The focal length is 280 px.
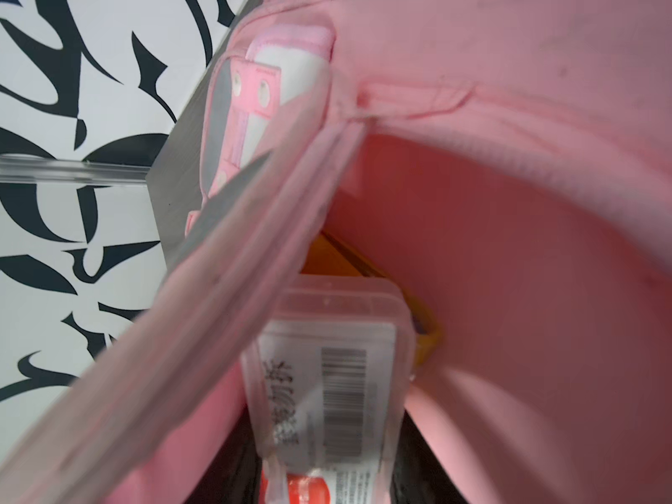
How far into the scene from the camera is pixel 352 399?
6.9 centimetres

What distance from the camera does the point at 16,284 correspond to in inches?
19.59

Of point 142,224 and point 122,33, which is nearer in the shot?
point 122,33

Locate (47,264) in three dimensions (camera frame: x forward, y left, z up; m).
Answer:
(0.532, 0.564, -0.023)

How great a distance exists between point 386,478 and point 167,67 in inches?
20.99

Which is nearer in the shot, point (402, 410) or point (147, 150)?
point (402, 410)

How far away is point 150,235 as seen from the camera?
2.179ft

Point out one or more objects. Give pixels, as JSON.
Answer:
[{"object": "clear plastic box", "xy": [328, 371]}]

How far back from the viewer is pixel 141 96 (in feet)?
1.49

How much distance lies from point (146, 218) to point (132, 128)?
0.22 m

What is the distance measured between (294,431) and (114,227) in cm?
73.9

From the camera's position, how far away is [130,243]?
2.084ft

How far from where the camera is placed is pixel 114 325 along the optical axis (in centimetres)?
58.6

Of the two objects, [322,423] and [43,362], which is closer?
[322,423]

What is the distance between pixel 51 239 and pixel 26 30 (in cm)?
37.5

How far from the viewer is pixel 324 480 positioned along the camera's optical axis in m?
0.08

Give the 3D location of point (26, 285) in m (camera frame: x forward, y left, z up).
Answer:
(0.507, 0.578, -0.058)

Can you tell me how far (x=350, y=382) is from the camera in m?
0.07
